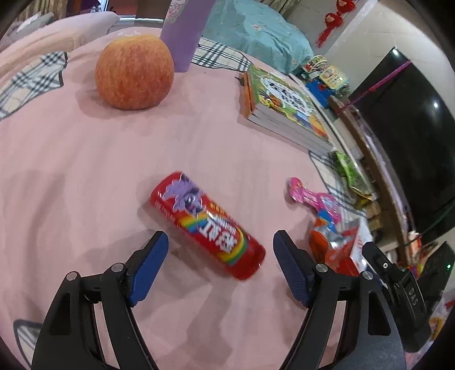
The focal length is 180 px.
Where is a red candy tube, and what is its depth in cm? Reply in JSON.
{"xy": [177, 198], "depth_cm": 11.0}
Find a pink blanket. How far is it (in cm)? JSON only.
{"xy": [82, 165], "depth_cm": 11.3}
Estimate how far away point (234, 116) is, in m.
0.218
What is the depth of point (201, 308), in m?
0.104
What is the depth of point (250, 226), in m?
0.151
